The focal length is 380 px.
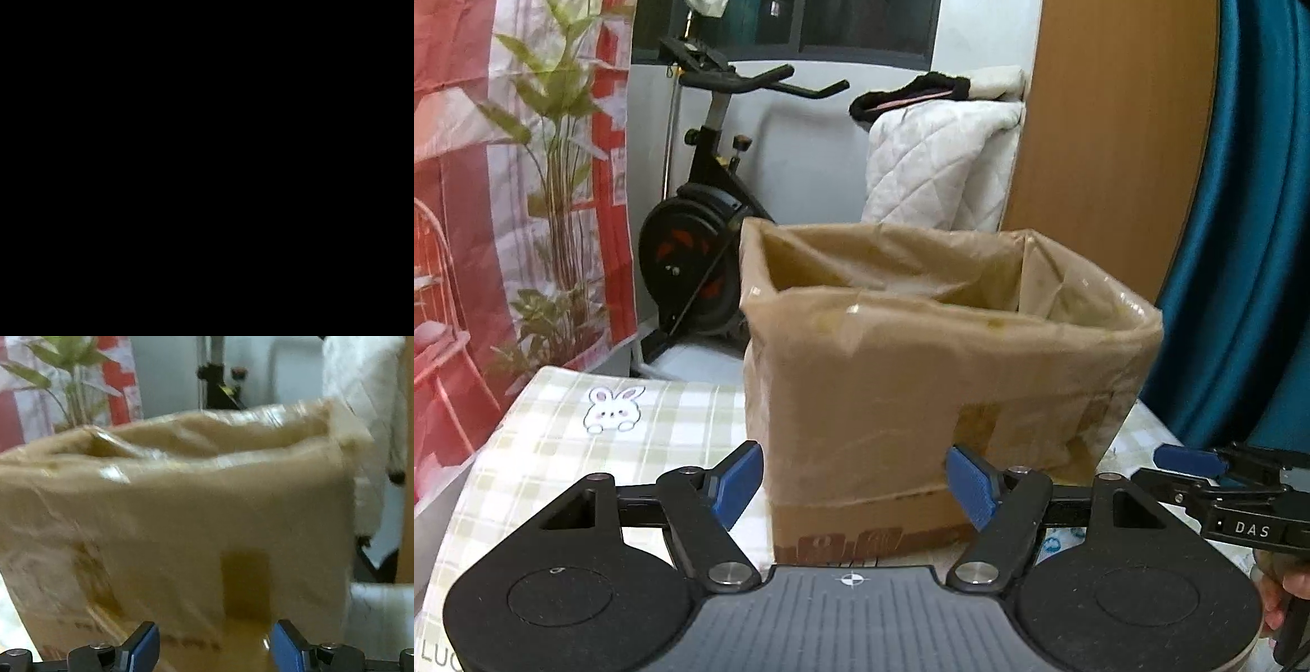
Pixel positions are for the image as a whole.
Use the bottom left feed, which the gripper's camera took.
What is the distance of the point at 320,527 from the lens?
0.629ft

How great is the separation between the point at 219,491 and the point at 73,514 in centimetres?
10.4

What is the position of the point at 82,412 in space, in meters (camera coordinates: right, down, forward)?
(-0.379, -0.285, 1.104)

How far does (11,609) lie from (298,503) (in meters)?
0.479

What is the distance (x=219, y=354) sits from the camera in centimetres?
125.9

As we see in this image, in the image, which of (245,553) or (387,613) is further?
(387,613)

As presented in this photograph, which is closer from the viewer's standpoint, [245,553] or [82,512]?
[245,553]

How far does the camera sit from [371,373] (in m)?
0.654

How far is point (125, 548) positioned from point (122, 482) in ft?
0.151

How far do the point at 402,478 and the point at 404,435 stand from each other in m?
0.108

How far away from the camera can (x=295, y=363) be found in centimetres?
135.6

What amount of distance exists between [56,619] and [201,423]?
24.7 cm

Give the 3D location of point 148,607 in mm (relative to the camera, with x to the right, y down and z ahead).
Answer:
(-41, 70, 253)

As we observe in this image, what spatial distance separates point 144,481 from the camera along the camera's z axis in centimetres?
21.0

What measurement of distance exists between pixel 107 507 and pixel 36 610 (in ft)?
0.504

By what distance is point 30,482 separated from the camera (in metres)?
0.246

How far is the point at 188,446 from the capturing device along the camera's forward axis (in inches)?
16.46

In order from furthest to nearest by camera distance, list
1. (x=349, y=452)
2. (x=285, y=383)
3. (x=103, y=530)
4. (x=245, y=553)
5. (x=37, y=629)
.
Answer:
(x=285, y=383) → (x=37, y=629) → (x=103, y=530) → (x=245, y=553) → (x=349, y=452)

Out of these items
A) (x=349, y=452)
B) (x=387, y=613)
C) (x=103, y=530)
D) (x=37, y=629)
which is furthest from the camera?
(x=387, y=613)

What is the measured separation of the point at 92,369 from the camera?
109.2cm

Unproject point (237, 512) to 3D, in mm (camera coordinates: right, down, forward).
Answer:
(16, 5, 201)

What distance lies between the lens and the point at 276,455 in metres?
0.188

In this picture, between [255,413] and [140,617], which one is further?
[255,413]
